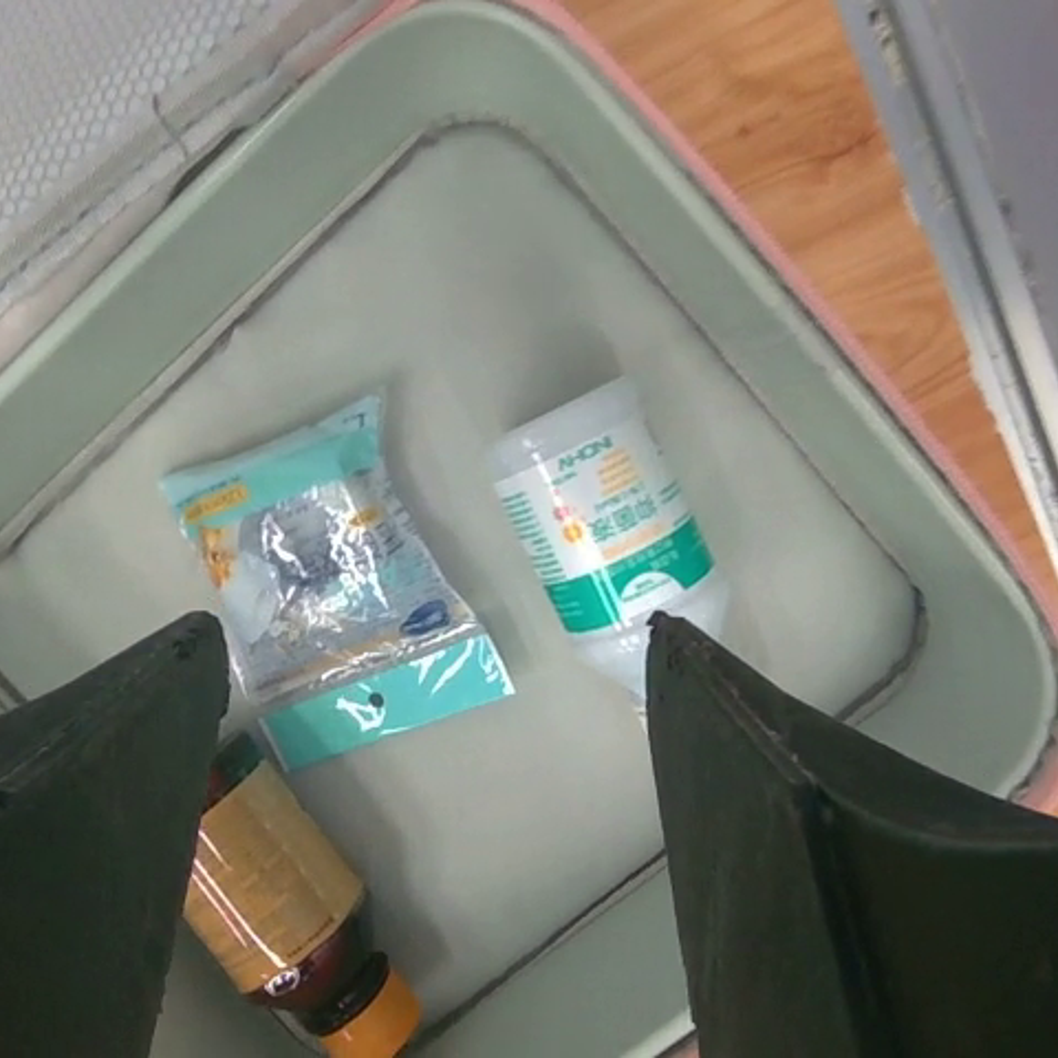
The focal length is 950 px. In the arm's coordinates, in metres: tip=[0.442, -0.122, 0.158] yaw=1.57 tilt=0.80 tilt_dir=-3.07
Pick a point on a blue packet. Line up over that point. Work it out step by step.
Blue packet: at (364, 655)
Spot straight below the gripper: (482, 547)
Error right in the image ≈ -0.034 m
Error up in the image ≈ -0.031 m
Image right, in the arm's axes = (cos(yaw), sin(yaw)) = (cos(1.57), sin(1.57)) = (0.001, 1.000)
Image up, in the arm's axes = (-sin(yaw), cos(yaw)) = (-1.000, 0.001)
Move = error right · image right + error up · image up = -0.034 · (0.001, 1.000) + (-0.031) · (-1.000, 0.001) = (0.031, -0.034) m
Goal = tip + move = (0.442, -0.122) + (0.031, -0.034) = (0.473, -0.156) m
Length of the move = √(0.031² + (-0.034)²) = 0.046 m
Lined up to begin with (within 0.02 m)? 0.046 ≥ 0.02, so no
